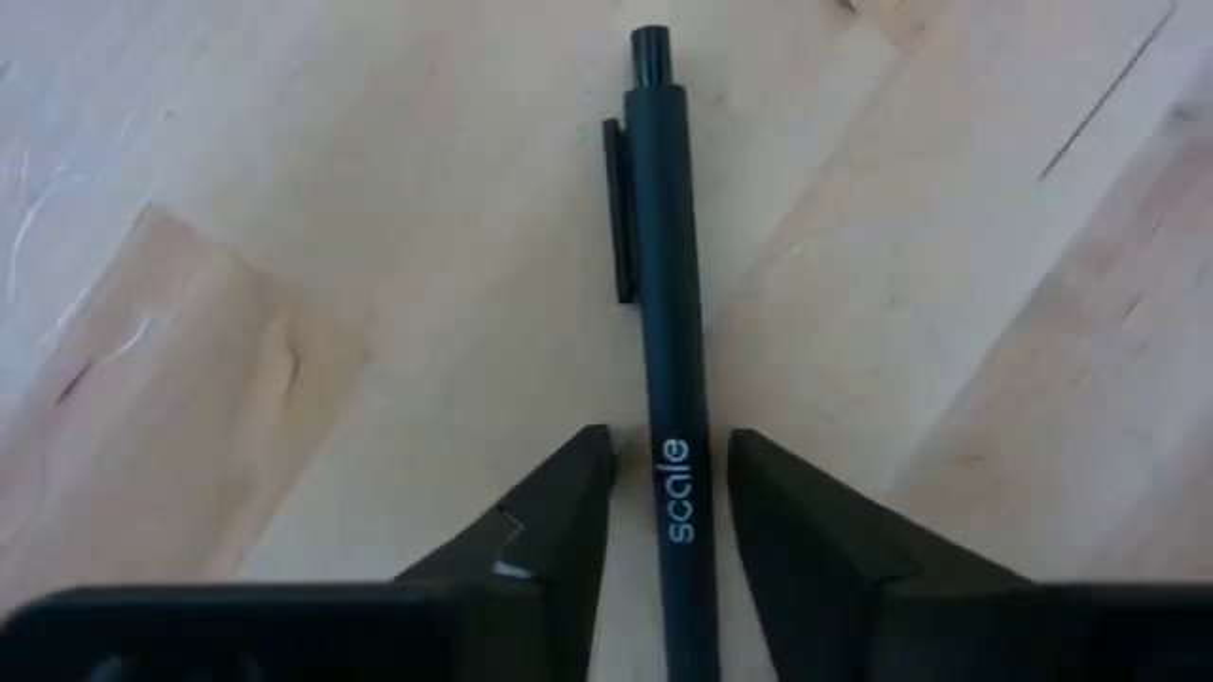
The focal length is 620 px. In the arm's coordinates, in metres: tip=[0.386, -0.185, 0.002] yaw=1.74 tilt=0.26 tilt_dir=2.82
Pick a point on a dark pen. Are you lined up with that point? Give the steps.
Dark pen: pixel (662, 341)
Spot straight below the gripper: (668, 454)
Error right in the picture ≈ -0.004 m
Error up in the picture ≈ 0.022 m
Picture right, in the arm's axes = (cos(yaw), sin(yaw)) = (cos(1.74), sin(1.74)) = (-0.168, 0.986)
Picture up, in the arm's axes = (-sin(yaw), cos(yaw)) = (-0.986, -0.168)
Move = error right * picture right + error up * picture up = -0.004 * (-0.168, 0.986) + 0.022 * (-0.986, -0.168) = (-0.021, -0.008) m
Target = tip + move = (0.386, -0.185) + (-0.021, -0.008) = (0.365, -0.193) m
Distance to move = sqrt((-0.021)^2 + (-0.008)^2) = 0.022 m
Lined up (within 0.02 m)? 0.022 >= 0.02, so no
